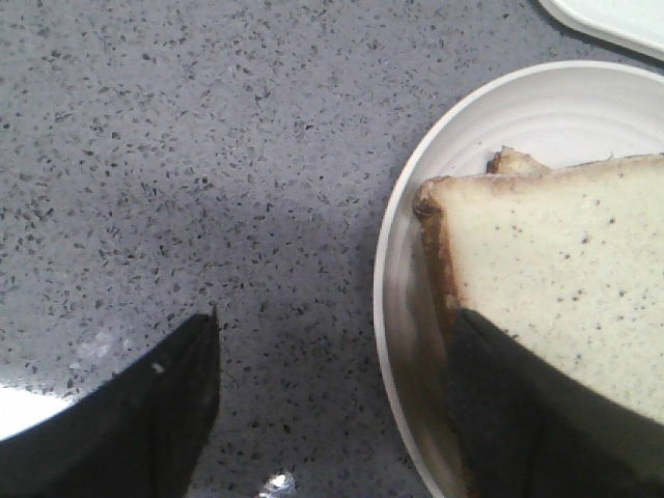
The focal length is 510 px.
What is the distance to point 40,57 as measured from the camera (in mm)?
189

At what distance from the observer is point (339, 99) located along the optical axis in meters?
0.209

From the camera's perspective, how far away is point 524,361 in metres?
0.089

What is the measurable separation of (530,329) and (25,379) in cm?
15.8

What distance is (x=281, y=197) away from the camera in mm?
194

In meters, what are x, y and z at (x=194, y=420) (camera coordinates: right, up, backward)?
(-0.026, -0.037, -0.098)

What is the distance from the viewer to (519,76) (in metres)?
0.195

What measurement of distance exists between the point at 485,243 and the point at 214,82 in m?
0.119

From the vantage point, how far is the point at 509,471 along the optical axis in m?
0.088

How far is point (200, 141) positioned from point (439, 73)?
0.348 feet

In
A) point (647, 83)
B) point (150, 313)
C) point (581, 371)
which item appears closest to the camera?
point (581, 371)

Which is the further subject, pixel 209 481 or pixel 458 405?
pixel 209 481

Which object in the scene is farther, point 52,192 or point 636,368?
point 52,192

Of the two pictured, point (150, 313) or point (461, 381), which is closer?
point (461, 381)

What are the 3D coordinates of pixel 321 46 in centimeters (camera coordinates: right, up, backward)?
(-0.5, 7.5, -21.3)

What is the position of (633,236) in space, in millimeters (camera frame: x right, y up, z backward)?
(96, -3, -163)

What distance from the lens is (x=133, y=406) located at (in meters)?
0.076

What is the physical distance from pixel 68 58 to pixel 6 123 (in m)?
0.033

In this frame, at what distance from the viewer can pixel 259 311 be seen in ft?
0.598

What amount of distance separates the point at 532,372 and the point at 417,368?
0.098 m

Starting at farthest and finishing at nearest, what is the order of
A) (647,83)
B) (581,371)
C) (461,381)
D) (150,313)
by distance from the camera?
(647,83) → (150,313) → (581,371) → (461,381)

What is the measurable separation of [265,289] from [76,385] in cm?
6.7

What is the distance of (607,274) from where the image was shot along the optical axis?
6.29 inches
